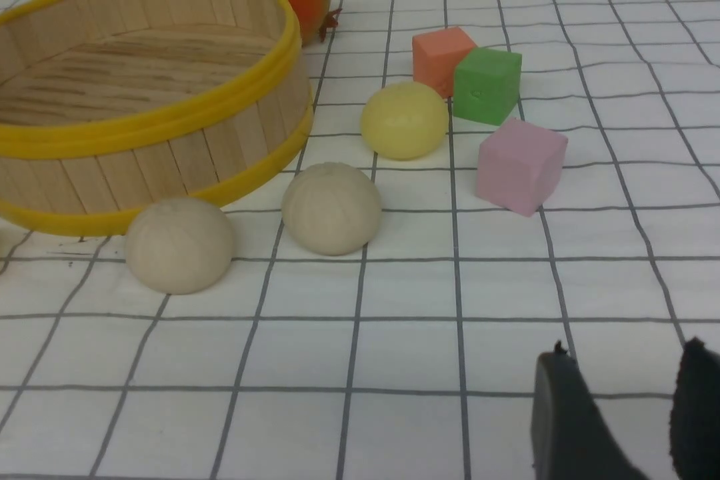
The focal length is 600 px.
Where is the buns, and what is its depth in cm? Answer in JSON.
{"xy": [331, 208], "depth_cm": 30.1}
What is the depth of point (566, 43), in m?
0.478
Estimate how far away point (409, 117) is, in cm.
35.6
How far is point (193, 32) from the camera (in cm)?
44.1
